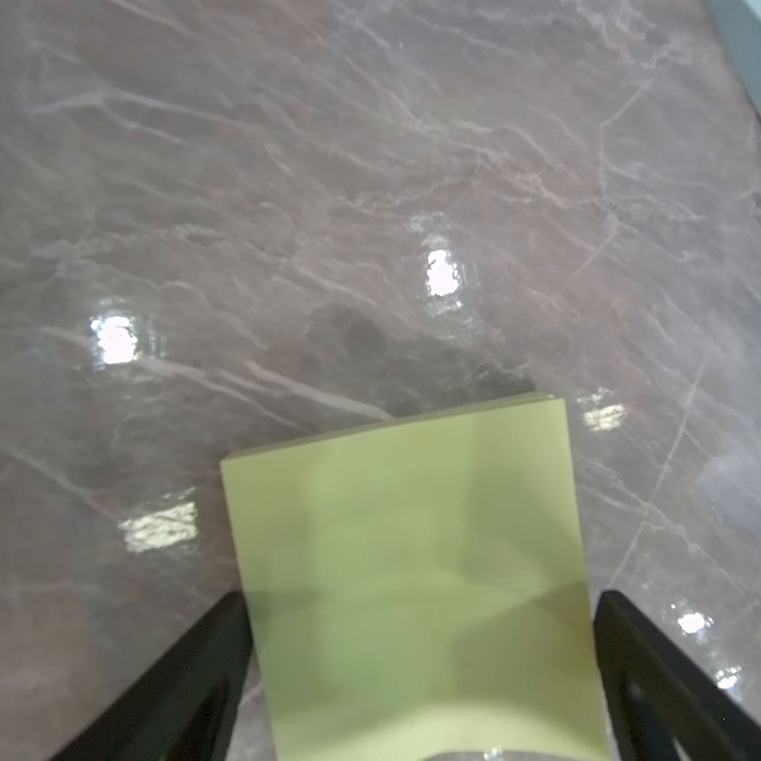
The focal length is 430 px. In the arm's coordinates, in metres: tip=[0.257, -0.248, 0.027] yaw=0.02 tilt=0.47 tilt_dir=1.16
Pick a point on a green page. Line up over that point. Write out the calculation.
Green page: at (407, 527)
Spot straight below the gripper: (425, 614)
Offset right in the picture ≈ -0.005 m
Offset up in the picture ≈ 0.019 m
Picture right, in the arm's axes = (cos(yaw), sin(yaw)) = (cos(0.02), sin(0.02)) = (1.000, 0.020)
Picture up, in the arm's axes = (-sin(yaw), cos(yaw)) = (-0.020, 1.000)
Move = offset right × picture right + offset up × picture up = -0.005 × (1.000, 0.020) + 0.019 × (-0.020, 1.000) = (-0.005, 0.019) m
Target = tip + move = (0.257, -0.248) + (-0.005, 0.019) = (0.252, -0.229) m
Length of the move = √((-0.005)² + 0.019²) = 0.01965 m
Lined up before moving (within 0.02 m)? 0.01965 < 0.02, so yes
